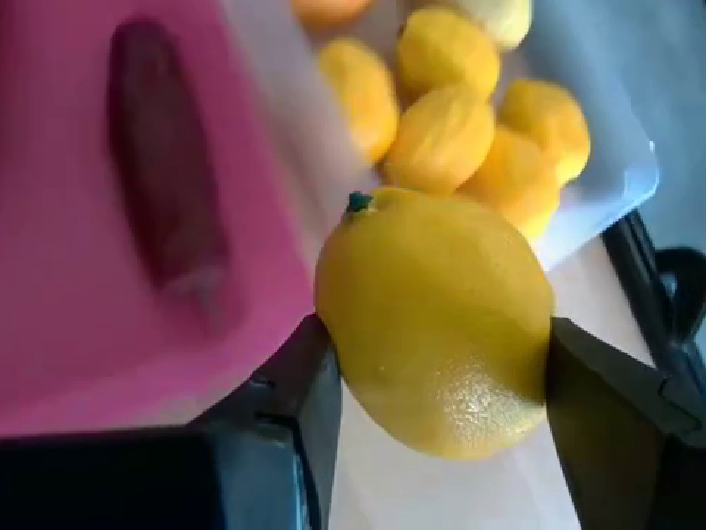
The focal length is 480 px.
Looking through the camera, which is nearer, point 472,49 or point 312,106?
point 312,106

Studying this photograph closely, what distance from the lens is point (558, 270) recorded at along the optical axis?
310mm

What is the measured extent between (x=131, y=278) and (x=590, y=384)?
0.192m

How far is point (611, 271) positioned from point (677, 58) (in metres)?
2.175

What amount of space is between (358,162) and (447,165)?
5.1cm

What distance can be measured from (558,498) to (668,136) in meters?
1.988

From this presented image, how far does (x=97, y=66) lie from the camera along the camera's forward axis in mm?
224

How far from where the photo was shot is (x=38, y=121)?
21.2 cm

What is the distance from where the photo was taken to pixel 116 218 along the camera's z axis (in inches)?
8.51

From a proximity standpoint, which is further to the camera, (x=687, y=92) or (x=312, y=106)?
(x=687, y=92)

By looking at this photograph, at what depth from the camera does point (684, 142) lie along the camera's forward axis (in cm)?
182.3

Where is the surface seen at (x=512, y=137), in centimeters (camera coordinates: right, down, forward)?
(9.1, -7.2, 26.4)

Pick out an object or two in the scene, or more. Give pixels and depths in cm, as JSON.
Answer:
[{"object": "yellow oval lemon", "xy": [436, 324], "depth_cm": 8.7}]

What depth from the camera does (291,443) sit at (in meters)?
0.069

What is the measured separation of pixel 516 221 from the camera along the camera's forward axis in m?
0.258

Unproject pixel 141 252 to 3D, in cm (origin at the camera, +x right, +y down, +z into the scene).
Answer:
(-9.2, -0.5, 21.7)

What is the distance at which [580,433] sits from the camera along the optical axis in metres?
0.084

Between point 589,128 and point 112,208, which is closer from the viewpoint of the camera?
point 112,208
